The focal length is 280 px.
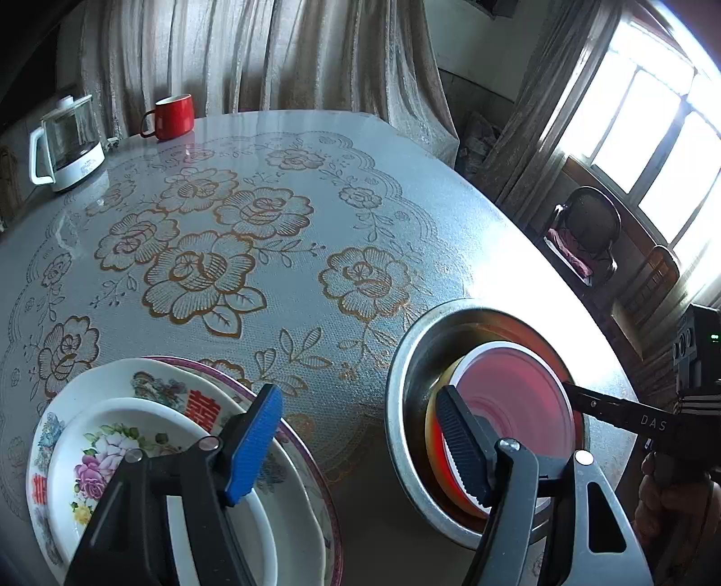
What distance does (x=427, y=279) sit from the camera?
27.6cm

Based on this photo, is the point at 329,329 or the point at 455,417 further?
the point at 329,329

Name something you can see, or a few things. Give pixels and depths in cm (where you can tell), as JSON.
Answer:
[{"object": "stacked floral plates", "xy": [148, 432], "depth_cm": 11.8}, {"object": "red bowl", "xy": [518, 396], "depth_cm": 17.1}, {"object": "tabletop", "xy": [315, 180], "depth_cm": 34.8}, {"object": "steel basin", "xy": [405, 383]}]

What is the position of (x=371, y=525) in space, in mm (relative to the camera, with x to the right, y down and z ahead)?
(9, 134, 139)

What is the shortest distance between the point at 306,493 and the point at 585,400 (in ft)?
0.658

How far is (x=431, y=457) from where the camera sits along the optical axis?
0.415ft

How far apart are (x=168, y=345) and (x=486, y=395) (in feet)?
0.788

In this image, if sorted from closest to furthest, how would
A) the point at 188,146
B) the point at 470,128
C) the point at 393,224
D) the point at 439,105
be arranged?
the point at 393,224 → the point at 188,146 → the point at 439,105 → the point at 470,128

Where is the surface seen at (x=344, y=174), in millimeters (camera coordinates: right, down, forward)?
(-21, -207, 373)

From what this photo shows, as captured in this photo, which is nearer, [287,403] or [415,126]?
[287,403]

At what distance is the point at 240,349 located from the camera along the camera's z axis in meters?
0.190

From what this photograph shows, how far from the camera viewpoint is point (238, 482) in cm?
6.5

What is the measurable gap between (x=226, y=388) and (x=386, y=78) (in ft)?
5.630

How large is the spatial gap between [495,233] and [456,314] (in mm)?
276

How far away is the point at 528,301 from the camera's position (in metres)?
0.300

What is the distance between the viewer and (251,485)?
0.237 ft

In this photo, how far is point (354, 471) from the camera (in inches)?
6.26

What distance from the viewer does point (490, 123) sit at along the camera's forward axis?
183.0cm
